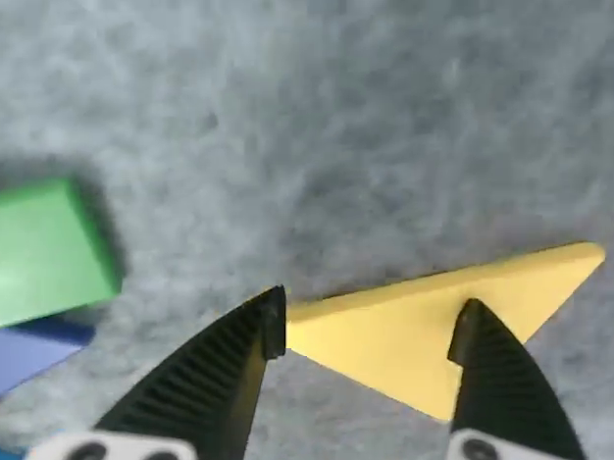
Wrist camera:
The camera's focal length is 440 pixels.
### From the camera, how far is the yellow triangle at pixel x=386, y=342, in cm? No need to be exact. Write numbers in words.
Thirteen centimetres.

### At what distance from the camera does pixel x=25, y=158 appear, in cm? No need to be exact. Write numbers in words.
Eleven centimetres.

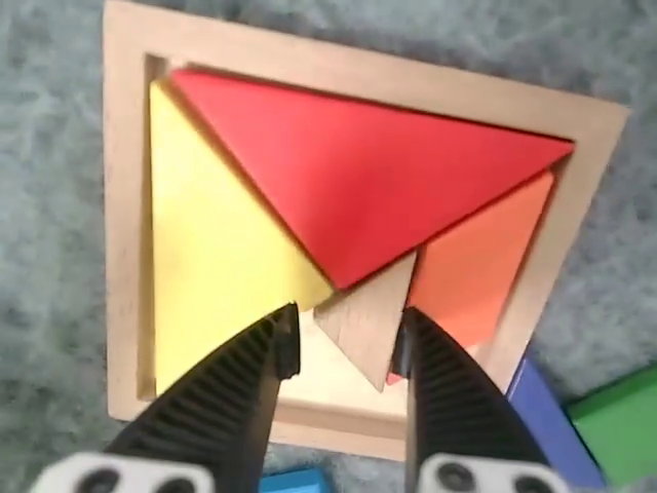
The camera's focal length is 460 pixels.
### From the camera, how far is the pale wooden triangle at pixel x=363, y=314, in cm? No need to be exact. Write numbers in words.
Thirteen centimetres.

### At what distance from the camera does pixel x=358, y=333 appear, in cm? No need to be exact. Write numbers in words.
Thirteen centimetres.

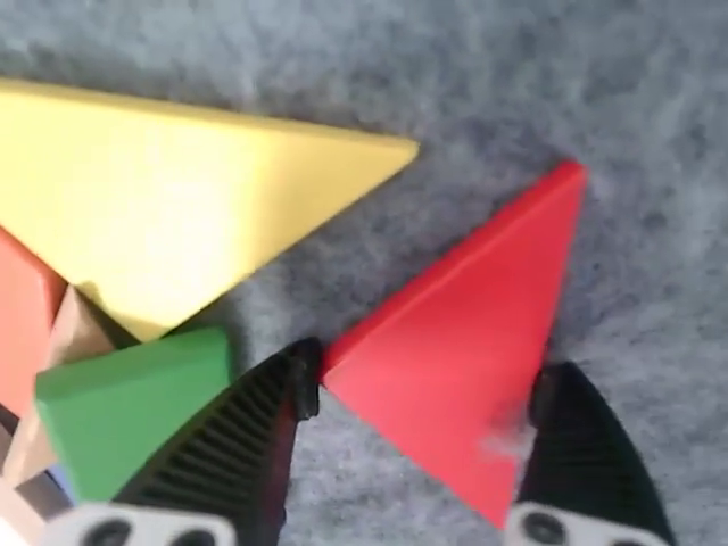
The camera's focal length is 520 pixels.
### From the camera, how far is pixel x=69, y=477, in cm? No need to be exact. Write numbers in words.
Ten centimetres.

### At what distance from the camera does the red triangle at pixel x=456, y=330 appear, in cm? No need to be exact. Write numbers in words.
Eleven centimetres.

